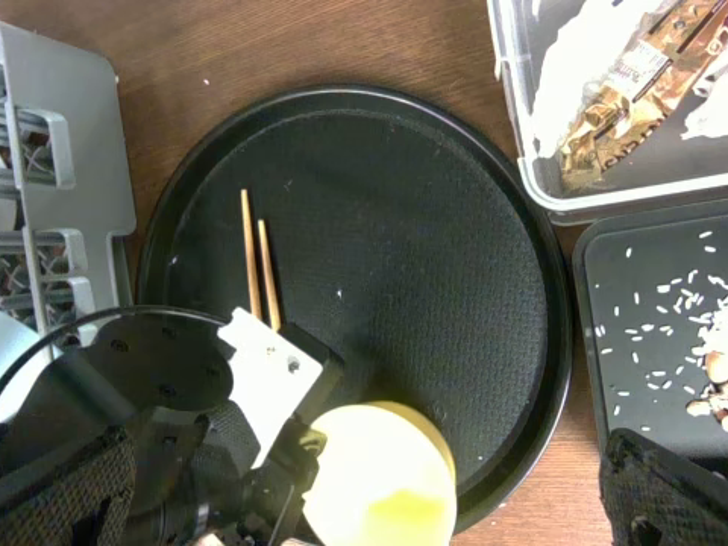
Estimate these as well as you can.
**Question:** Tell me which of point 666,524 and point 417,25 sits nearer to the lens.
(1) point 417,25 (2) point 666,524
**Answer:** 2

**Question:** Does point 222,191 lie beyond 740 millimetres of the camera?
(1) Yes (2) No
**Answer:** 2

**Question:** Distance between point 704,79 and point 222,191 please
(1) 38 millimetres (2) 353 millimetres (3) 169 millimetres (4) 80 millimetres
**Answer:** 2

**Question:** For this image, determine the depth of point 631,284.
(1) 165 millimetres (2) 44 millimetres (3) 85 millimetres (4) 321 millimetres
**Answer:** 4

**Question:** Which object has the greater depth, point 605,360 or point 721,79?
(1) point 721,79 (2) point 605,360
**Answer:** 2

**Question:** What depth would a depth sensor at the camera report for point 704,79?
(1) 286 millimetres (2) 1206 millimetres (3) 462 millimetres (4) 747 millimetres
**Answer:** 1

